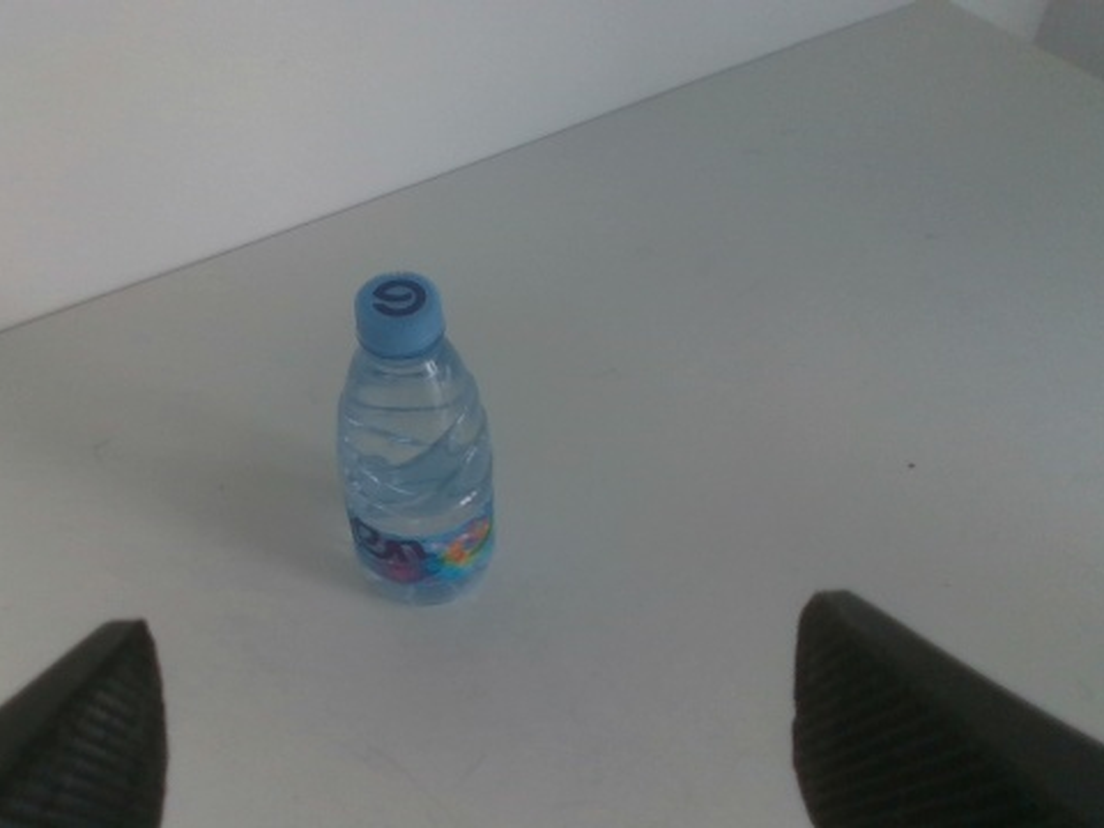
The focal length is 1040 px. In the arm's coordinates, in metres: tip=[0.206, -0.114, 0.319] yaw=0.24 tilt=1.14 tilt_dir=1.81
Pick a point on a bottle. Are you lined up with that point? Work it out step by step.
Bottle: at (417, 472)
Where the gripper would land if lowered vertically: below the picture
Offset right in the picture ≈ -0.019 m
Offset up in the picture ≈ 0.208 m
Picture right, in the arm's axes = (cos(yaw), sin(yaw)) = (cos(0.24), sin(0.24)) = (0.971, 0.238)
Picture up, in the arm's axes = (-sin(yaw), cos(yaw)) = (-0.238, 0.971)
Move = offset right · picture right + offset up · picture up = -0.019 · (0.971, 0.238) + 0.208 · (-0.238, 0.971) = (-0.068, 0.197) m
Goal = tip + move = (0.206, -0.114) + (-0.068, 0.197) = (0.138, 0.083) m
Distance to move = √((-0.068)² + 0.197²) = 0.208 m
Lined up (within 0.02 m)? 0.208 ≥ 0.02, so no
